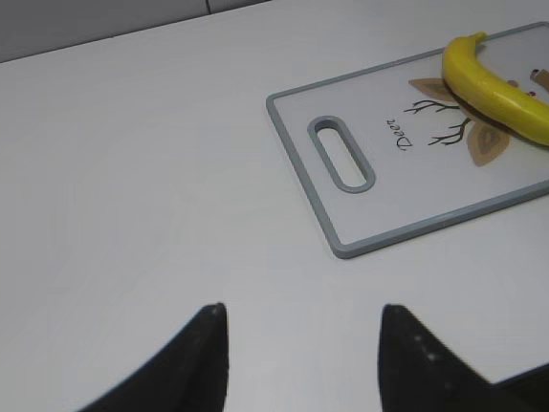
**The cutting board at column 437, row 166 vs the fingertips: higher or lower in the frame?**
higher

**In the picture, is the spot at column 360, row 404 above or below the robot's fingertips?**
below

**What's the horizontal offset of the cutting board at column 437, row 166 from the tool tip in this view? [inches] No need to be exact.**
5 inches right

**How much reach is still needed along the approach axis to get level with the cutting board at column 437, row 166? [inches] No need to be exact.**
13 inches

